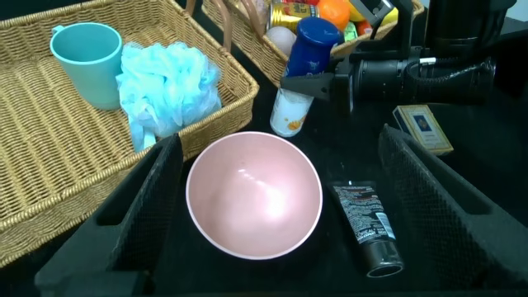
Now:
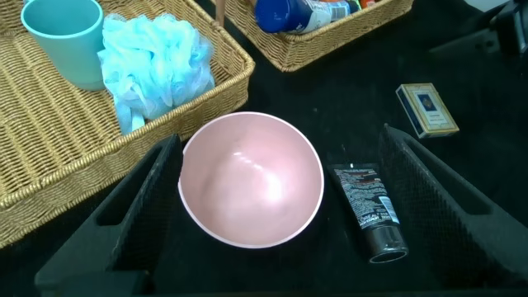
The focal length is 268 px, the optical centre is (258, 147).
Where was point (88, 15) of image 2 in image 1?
[109, 43]
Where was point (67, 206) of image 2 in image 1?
[81, 218]
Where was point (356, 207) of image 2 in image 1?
[354, 222]
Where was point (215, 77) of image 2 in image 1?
[222, 98]
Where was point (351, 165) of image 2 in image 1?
[350, 182]
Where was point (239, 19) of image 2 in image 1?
[245, 44]
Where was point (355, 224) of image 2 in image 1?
[352, 239]
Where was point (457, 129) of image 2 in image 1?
[451, 148]
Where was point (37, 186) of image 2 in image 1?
[58, 199]
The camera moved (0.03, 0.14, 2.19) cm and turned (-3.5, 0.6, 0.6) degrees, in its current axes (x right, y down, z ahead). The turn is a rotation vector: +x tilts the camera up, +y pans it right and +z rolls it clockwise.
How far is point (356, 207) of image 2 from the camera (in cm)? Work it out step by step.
Same point in image 1: (354, 222)
Lens distortion: small
With the camera's turn undone = (354, 222) rotated by (3.5, -0.6, -0.6) degrees = (350, 203)
Disparity in x = 350 - 356 = -6 px, too small to triangulate
Depth ≈ 31.6 cm
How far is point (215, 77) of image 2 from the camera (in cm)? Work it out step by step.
Same point in image 1: (222, 98)
Lens distortion: small
With the camera's turn undone = (222, 98) rotated by (3.5, -0.6, -0.6) degrees = (218, 81)
Disparity in y = 81 - 77 = 4 px, too small to triangulate
Depth ≈ 40.6 cm
